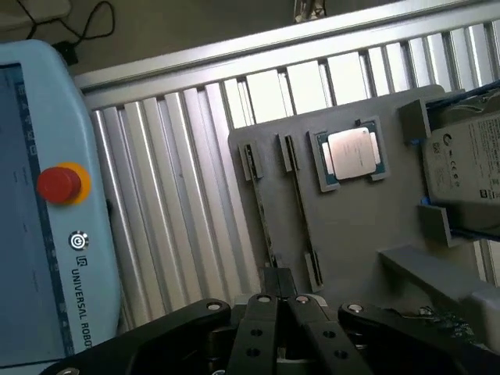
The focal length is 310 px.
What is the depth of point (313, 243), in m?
0.29
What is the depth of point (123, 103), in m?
0.30
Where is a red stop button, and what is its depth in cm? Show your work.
Position in the image: (58, 183)
Opposite edges: (58, 166), (58, 203)
Size in the image = 203 - 166 = 37 px
Actual size ~ 2.9 cm
Depth = focal length * actual size / size in the image = 310 * 2.9 / 37 = 24.3 cm
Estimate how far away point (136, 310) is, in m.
0.31
